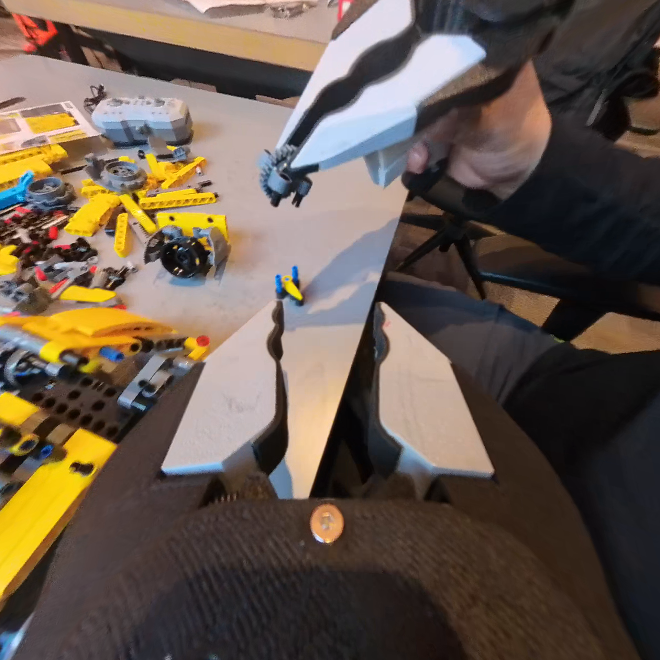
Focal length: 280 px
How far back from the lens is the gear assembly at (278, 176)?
Approx. 5.4 inches.

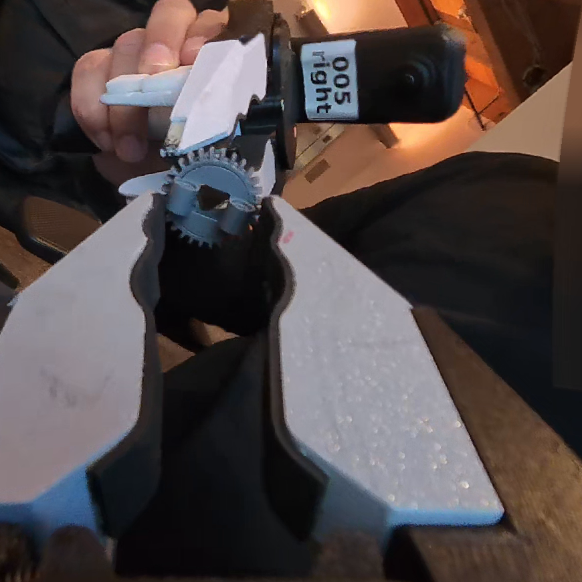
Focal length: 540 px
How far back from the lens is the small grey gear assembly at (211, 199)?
Approx. 5.6 inches.

